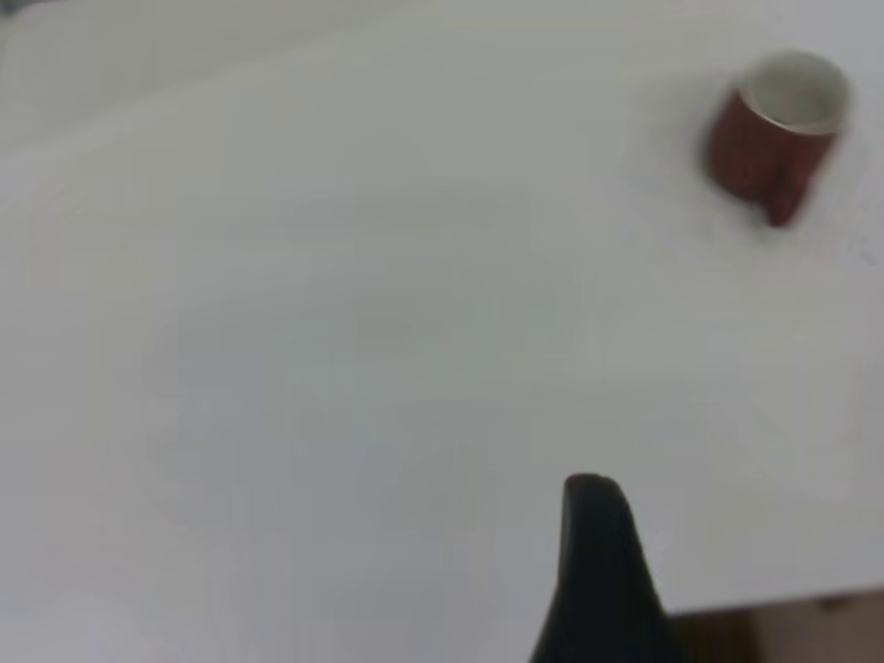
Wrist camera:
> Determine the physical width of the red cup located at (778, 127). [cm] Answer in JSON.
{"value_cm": 7.3}
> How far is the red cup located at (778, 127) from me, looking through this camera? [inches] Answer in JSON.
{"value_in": 21.5}
